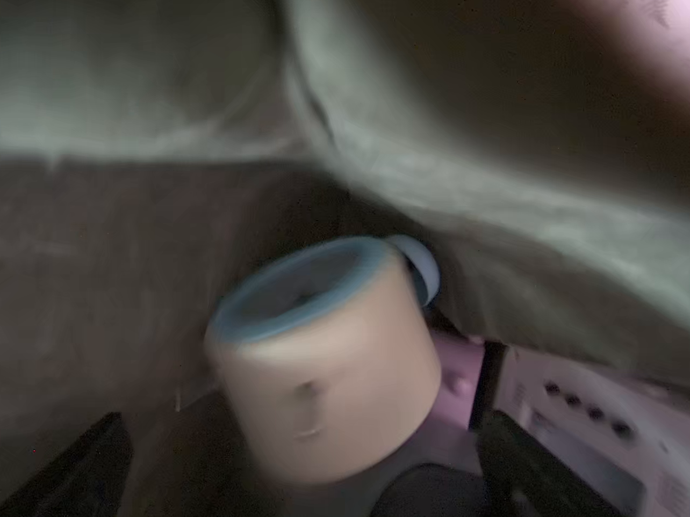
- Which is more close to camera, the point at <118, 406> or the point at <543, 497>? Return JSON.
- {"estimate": "point at <543, 497>"}
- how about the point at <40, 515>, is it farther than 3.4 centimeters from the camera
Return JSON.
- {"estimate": true}
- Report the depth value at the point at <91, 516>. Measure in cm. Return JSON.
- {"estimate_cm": 8.0}
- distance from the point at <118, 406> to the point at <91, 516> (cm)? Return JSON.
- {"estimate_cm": 3.6}
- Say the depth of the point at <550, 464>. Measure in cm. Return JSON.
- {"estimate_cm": 8.2}
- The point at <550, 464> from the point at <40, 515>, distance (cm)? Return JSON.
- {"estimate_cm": 9.8}
